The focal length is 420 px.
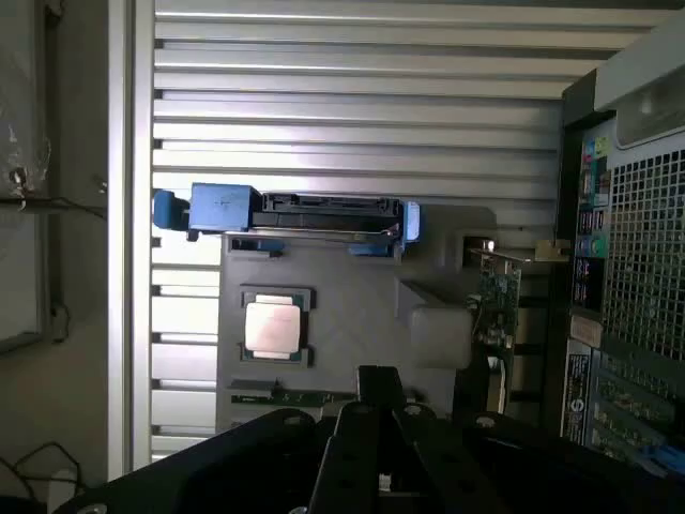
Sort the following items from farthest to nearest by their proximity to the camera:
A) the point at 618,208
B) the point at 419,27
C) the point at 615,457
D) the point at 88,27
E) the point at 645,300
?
the point at 88,27
the point at 419,27
the point at 615,457
the point at 618,208
the point at 645,300

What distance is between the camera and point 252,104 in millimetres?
339

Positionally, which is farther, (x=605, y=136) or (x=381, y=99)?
(x=381, y=99)

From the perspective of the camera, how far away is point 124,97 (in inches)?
13.38

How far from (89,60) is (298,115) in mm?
1123

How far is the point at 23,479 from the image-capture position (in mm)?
1224

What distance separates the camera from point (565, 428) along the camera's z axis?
0.328 m

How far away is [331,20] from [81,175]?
42.88 inches

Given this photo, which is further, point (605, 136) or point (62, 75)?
point (62, 75)

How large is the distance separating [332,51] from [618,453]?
1.199ft

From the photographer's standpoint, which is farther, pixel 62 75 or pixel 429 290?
pixel 62 75

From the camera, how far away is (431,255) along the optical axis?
0.333m

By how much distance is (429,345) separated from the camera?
0.656 ft

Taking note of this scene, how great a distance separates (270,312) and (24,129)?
1.069 m

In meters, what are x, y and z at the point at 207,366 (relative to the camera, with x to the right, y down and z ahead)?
(-0.112, 0.087, 0.350)

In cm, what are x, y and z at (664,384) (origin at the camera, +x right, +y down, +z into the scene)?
(17.8, 6.8, 23.0)

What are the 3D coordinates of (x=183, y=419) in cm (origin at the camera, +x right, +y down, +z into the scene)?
(-13.3, 13.3, 35.3)

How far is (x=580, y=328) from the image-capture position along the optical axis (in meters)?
0.308

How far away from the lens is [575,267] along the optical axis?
0.320m

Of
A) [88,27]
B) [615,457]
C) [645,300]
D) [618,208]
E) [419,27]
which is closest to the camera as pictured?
[645,300]

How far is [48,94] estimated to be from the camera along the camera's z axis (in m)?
1.149

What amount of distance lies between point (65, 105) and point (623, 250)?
4.452 ft

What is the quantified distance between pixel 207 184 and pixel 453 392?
0.253 metres
